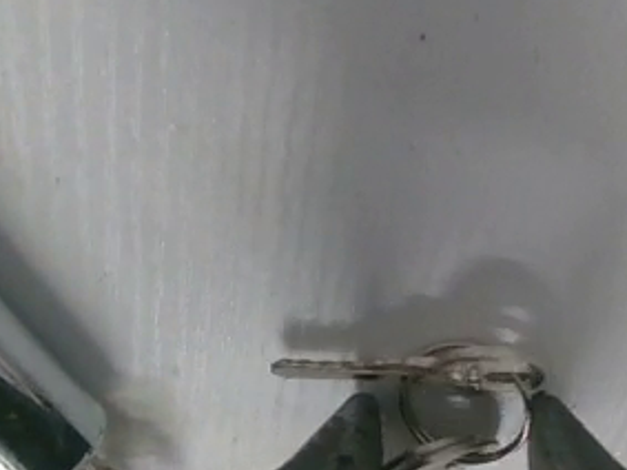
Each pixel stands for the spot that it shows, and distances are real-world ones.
The distance from point x=38, y=433 to point x=479, y=225 is 7.5 cm.
The distance from point x=586, y=253 to point x=550, y=349 is 1.9 cm.
The distance from point x=131, y=162 to point x=574, y=409 is 8.2 cm.
From the viewpoint of this photo, point x=131, y=162 is 13.1 cm away.
